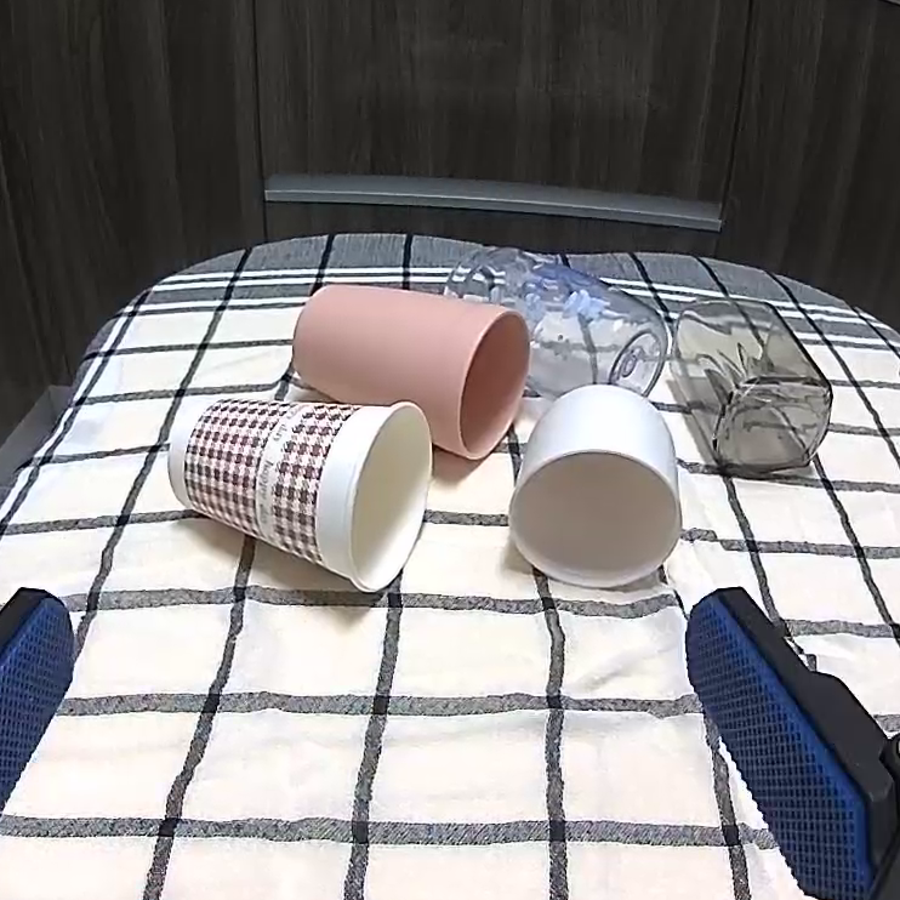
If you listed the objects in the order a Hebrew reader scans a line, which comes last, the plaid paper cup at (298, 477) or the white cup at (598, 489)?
the plaid paper cup
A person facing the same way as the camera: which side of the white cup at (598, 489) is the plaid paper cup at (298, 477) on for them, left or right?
left
